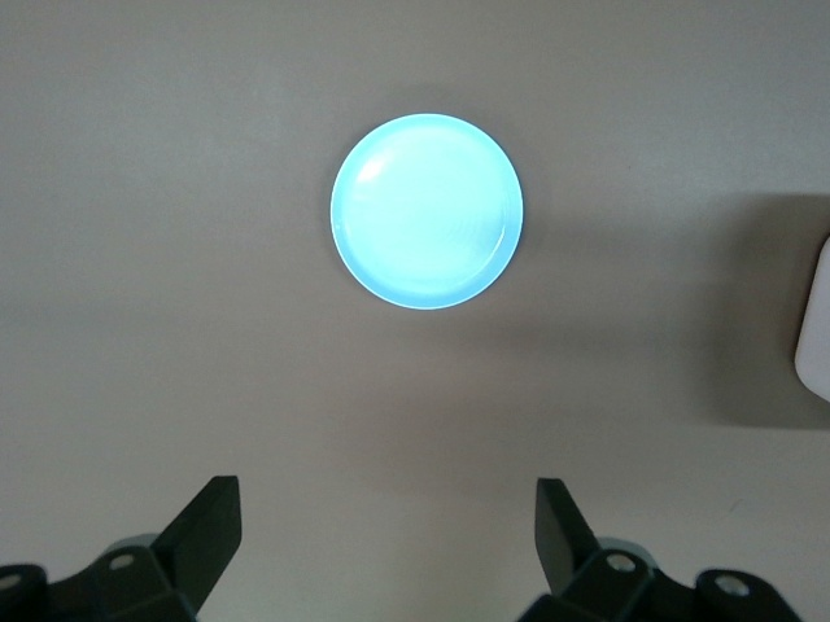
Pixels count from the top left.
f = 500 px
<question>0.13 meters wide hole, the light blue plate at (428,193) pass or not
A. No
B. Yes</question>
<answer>A.</answer>
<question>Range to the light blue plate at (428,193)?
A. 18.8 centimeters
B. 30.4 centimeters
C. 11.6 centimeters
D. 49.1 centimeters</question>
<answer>D.</answer>
